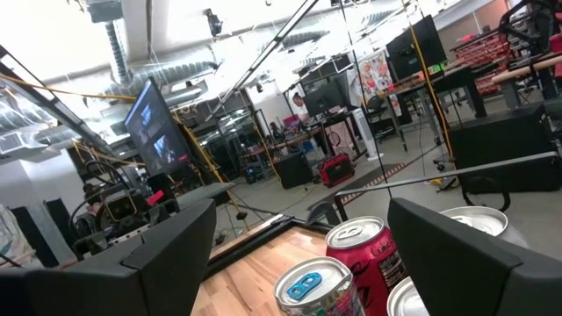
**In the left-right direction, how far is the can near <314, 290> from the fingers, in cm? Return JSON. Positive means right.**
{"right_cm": 1}

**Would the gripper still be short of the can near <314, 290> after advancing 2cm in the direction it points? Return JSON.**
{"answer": true}

